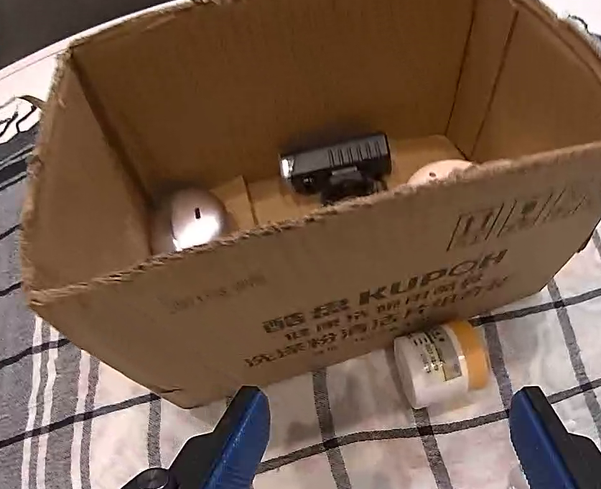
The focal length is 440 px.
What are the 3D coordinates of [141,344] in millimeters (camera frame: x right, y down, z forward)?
(-58, 34, 149)

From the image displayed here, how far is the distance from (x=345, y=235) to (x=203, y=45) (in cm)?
14.8

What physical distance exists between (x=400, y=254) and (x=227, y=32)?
15.0cm

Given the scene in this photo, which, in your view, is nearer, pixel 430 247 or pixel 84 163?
pixel 430 247

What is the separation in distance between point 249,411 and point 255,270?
0.136ft

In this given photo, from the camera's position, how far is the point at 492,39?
0.220 meters

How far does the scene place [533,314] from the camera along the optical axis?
0.801ft

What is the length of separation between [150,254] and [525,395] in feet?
0.742

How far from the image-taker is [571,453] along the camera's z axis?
0.230 ft

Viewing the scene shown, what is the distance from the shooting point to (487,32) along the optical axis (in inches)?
8.74

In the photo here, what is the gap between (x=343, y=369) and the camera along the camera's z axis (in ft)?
0.798

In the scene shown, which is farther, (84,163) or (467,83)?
(467,83)

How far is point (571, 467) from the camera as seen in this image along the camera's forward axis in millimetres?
66

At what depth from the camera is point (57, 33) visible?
50.9 cm

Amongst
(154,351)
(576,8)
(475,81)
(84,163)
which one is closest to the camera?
(154,351)

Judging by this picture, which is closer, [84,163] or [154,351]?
[154,351]

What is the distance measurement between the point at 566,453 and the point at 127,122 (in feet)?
0.832

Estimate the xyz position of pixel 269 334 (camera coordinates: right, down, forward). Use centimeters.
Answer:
(-1.3, 3.5, 17.2)

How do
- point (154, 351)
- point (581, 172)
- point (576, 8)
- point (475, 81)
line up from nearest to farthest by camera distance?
point (581, 172)
point (154, 351)
point (475, 81)
point (576, 8)

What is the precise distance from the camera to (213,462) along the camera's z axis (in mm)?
86

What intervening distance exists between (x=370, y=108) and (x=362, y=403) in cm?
18.5

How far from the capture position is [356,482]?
0.687 feet

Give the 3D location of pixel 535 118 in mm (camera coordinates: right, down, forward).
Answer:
(124, -72, 209)
